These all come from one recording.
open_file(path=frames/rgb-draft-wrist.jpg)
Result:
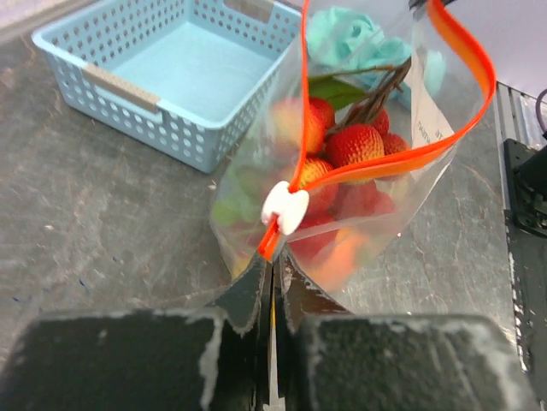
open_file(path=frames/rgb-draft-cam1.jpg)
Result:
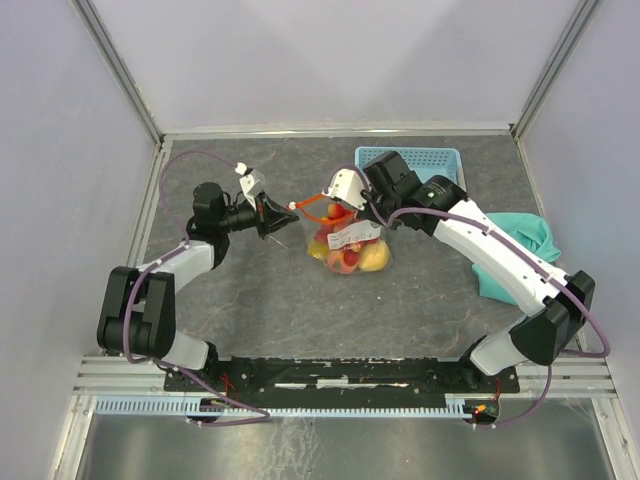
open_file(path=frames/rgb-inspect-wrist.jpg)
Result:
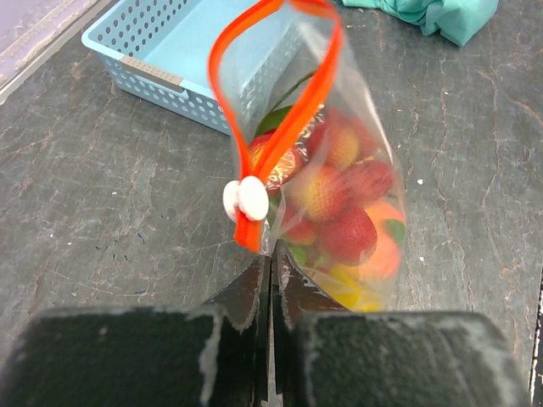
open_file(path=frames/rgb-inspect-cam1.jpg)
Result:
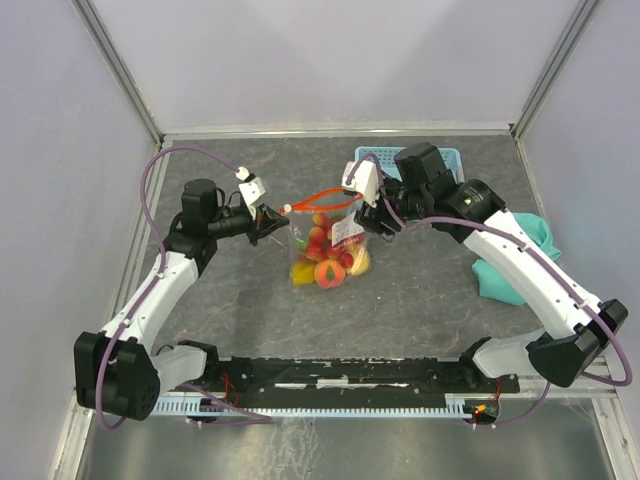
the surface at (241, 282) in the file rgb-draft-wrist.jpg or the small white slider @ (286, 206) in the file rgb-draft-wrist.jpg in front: the surface at (241, 282) in the file rgb-draft-wrist.jpg
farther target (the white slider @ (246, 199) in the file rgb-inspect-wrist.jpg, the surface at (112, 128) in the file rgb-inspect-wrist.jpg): the surface at (112, 128) in the file rgb-inspect-wrist.jpg
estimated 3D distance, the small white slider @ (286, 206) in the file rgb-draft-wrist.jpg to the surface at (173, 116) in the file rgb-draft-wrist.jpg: 24 cm
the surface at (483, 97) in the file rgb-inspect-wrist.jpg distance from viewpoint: 46 cm
